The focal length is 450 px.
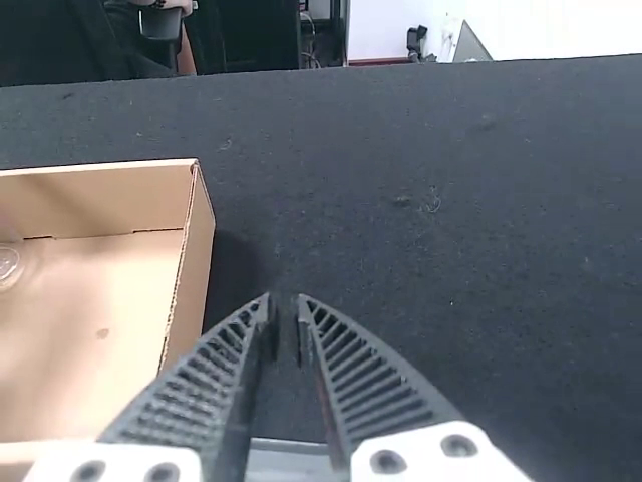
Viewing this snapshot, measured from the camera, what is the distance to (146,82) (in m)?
0.357

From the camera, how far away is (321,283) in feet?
0.782

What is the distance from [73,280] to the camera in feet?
0.802

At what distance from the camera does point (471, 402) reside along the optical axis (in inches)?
7.81

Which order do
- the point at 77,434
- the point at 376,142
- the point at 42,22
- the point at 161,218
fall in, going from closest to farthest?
the point at 77,434
the point at 161,218
the point at 376,142
the point at 42,22

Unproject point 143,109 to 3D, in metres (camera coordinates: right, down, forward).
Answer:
(-0.124, -0.093, 0.336)

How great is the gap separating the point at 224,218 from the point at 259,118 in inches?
3.69

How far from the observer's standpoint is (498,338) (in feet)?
0.709

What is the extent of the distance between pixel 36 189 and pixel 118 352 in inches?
3.58

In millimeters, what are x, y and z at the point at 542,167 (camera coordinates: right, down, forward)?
(142, -44, 285)

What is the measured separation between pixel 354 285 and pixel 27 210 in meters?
0.174

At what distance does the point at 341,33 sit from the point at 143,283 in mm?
909

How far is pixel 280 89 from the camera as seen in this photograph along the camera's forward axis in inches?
13.63

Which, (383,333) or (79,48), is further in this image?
(79,48)

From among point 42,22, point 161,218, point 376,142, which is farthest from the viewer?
point 42,22

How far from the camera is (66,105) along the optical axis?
34.2 cm

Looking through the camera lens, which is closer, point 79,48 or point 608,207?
point 608,207

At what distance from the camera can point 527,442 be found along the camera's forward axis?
188 millimetres

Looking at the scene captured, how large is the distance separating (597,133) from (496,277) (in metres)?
0.146

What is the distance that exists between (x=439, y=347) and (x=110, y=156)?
0.787 feet

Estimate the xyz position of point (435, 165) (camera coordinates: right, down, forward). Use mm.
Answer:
(78, -46, 290)

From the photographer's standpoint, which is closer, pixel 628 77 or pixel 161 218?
pixel 161 218

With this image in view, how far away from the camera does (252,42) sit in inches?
36.64
